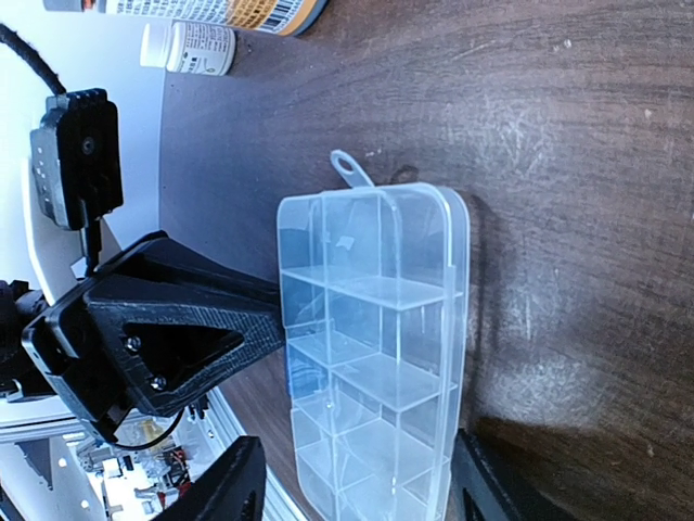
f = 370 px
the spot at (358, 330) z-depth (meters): 0.11
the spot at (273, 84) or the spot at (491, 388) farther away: spot at (273, 84)
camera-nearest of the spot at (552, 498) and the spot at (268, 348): spot at (552, 498)
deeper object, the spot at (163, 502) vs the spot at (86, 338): spot at (163, 502)
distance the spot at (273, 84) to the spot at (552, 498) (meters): 0.20
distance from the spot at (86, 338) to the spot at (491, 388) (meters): 0.14
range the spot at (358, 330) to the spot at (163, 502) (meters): 0.78
